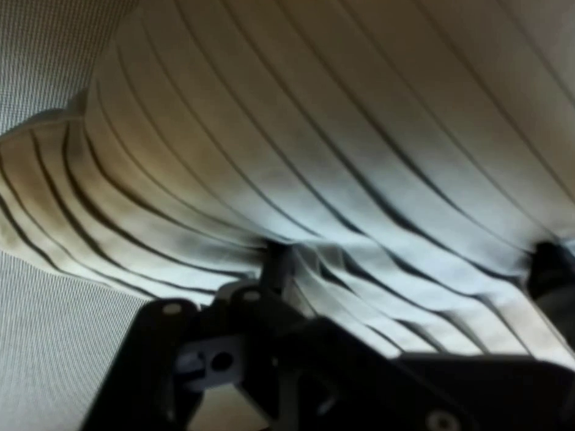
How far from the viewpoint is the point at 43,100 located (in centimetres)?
21.2

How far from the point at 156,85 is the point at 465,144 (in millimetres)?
91

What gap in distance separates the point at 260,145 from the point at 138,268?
0.202 ft

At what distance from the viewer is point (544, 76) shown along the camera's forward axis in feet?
0.365

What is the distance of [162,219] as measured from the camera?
150mm

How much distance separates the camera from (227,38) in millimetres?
124

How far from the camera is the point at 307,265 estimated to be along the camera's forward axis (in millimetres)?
152

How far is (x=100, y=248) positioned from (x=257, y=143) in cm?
6.6

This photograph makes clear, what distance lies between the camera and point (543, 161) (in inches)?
4.80

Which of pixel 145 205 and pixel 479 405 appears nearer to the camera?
pixel 479 405

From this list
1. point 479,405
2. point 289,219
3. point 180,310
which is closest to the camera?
point 479,405

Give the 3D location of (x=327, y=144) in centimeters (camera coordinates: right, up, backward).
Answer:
(1.2, 2.0, -12.8)

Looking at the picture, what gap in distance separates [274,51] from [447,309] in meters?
0.103

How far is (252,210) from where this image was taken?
141mm

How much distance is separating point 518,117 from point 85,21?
16.9cm

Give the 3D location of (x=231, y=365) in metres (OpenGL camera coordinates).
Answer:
(-0.014, -0.039, -0.117)

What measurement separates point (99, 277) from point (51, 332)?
0.664ft

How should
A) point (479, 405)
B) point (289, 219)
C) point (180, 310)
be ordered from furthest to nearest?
point (289, 219) > point (180, 310) > point (479, 405)

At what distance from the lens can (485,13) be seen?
0.107 meters

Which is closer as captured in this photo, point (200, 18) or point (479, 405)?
point (479, 405)

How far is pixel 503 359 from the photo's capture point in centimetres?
9.3

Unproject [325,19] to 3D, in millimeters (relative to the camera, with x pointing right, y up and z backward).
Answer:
(10, 50, -115)
